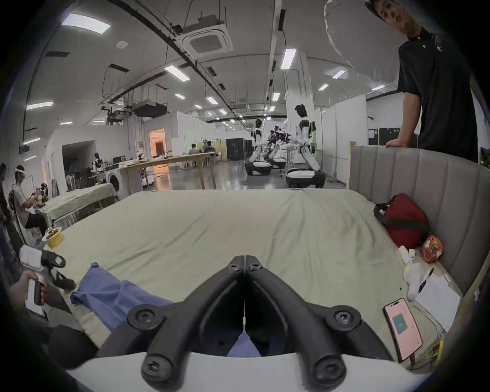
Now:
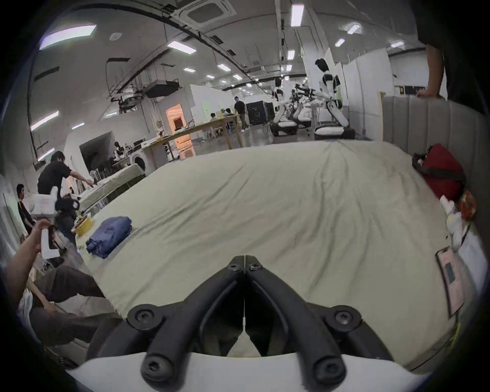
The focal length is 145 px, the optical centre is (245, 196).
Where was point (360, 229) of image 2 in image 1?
[299, 289]
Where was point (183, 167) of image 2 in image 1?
[152, 200]
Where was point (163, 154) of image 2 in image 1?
[139, 178]
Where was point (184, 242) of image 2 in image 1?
[141, 283]
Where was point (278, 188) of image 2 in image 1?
[231, 241]
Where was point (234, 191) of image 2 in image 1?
[191, 240]
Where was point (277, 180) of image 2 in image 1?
[233, 233]
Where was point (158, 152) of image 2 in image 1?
[134, 175]
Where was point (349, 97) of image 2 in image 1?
[324, 141]
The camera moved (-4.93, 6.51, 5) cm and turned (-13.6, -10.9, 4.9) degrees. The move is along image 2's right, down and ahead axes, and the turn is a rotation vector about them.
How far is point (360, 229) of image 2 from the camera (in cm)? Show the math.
Same point in image 1: (299, 289)
Lens distortion: too large to triangulate
Depth ~ 23.9 cm
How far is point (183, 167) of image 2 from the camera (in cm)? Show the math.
Same point in image 1: (152, 200)
Lens distortion: too large to triangulate
Depth ~ 104.6 cm
